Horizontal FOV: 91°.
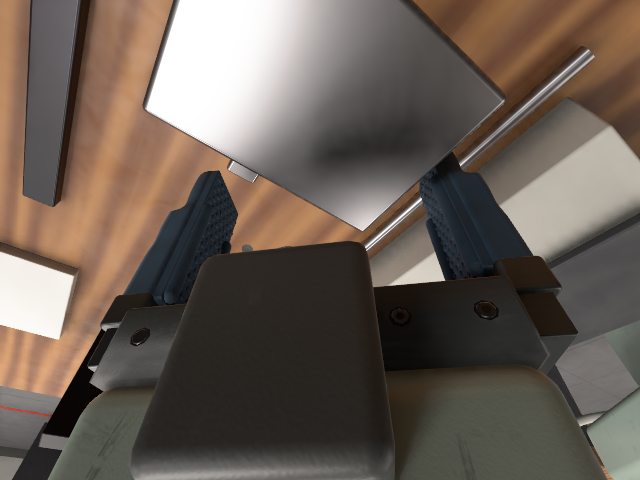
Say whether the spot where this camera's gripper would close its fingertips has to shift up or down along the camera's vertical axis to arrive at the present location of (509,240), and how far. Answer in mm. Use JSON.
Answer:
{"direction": "down", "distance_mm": 29}

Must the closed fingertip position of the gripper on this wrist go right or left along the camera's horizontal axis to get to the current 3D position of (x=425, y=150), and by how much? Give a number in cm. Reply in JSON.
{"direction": "right", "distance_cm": 3.0}

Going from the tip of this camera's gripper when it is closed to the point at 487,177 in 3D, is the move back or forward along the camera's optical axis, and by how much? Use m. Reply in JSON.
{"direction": "forward", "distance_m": 0.098}

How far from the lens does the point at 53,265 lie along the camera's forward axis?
35.1 cm

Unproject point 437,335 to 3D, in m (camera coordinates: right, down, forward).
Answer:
(0.024, 0.019, 0.064)

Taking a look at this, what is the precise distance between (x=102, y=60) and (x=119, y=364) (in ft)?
0.755

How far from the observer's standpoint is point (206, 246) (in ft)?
0.427

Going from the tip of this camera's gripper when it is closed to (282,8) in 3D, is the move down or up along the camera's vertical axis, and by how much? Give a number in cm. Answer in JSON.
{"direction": "up", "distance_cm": 2.2}

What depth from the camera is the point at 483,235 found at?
9.4cm

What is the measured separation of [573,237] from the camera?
252 millimetres

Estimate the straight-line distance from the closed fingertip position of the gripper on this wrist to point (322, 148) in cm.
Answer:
6.3

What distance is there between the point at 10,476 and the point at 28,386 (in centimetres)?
521.0

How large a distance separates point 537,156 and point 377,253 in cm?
16.5

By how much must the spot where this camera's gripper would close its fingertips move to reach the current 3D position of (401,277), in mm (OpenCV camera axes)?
(74, 64, 135)

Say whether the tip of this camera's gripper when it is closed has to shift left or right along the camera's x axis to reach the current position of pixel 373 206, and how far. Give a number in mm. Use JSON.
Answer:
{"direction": "right", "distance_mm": 17}

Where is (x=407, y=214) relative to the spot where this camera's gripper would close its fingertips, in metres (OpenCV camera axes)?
(0.079, 0.006, 0.132)

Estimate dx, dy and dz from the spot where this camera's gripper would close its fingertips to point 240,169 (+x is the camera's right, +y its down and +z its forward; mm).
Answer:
(-46, -11, 25)

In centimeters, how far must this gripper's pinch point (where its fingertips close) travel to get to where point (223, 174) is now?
14.9

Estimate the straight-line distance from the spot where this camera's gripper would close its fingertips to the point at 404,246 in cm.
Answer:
17.3

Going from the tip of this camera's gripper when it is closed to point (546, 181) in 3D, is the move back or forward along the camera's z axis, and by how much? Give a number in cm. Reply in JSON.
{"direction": "forward", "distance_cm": 6.1}
